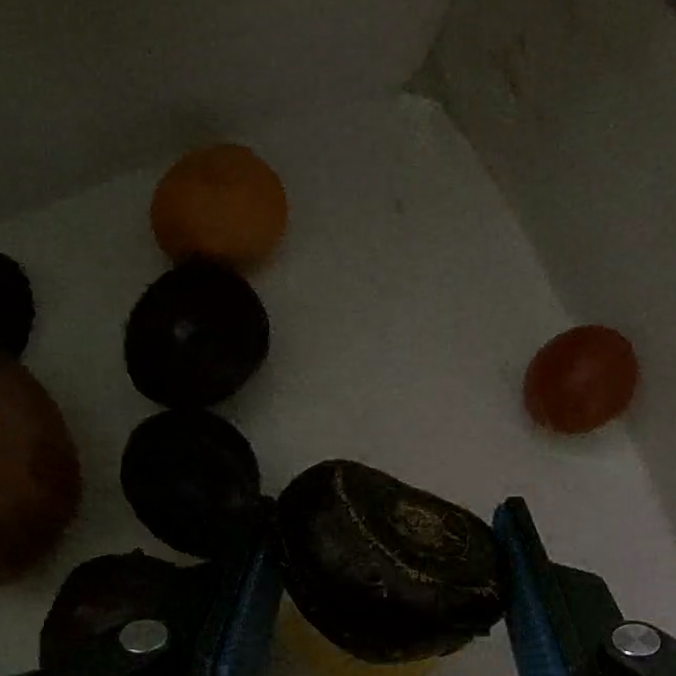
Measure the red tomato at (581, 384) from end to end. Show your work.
True size ≈ 3.2 cm
Edges: (581, 327), (581, 432)
Apparent size = 432 - 327 = 105 px
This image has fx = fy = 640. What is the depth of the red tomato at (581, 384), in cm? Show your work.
Depth = focal length · true size / apparent size = 640 · 3.2 / 105 = 19.5 cm
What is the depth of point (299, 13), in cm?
18.3
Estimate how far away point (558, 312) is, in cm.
21.4
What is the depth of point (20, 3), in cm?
13.5
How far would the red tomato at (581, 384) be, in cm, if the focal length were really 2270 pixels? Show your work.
Depth = focal length · true size / apparent size = 2270 · 3.2 / 105 = 69.2 cm
